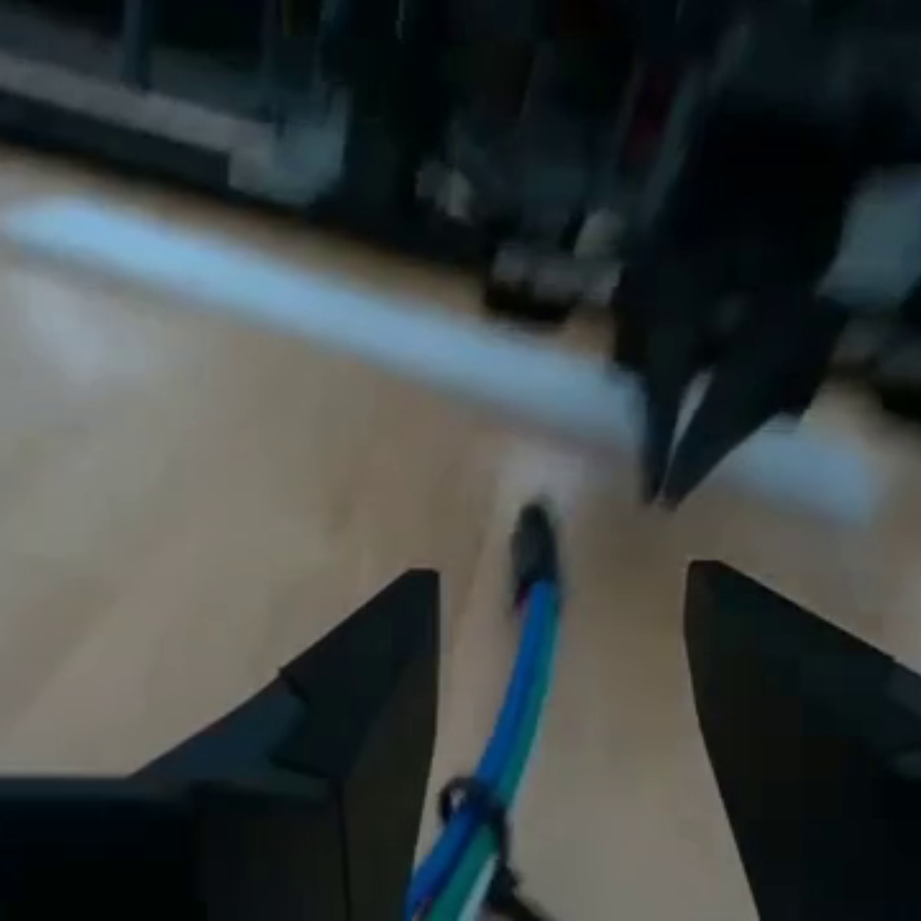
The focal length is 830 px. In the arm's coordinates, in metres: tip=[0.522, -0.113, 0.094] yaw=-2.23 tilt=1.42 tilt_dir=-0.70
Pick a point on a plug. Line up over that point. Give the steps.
Plug: pixel (533, 543)
Going straight down, the gripper lands: below the image
Offset right in the image: about 0.026 m
Offset up in the image: about 0.136 m
Image right, in the arm's axes = (cos(yaw), sin(yaw)) = (cos(-2.23), sin(-2.23)) = (-0.612, -0.790)
Image up, in the arm's axes = (-sin(yaw), cos(yaw)) = (0.790, -0.612)
Move = offset right * image right + offset up * image up = 0.026 * (-0.612, -0.790) + 0.136 * (0.790, -0.612) = (0.092, -0.104) m
New position = tip + move = (0.522, -0.113) + (0.092, -0.104) = (0.614, -0.217) m
Length of the move = sqrt(0.092^2 + (-0.104)^2) = 0.139 m
Lined up before moving (within 0.02 m)? 0.139 >= 0.02, so no
